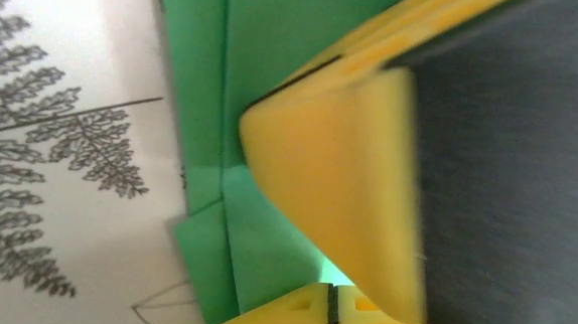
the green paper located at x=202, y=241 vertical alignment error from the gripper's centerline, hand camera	up 1 inch
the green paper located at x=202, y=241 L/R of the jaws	left
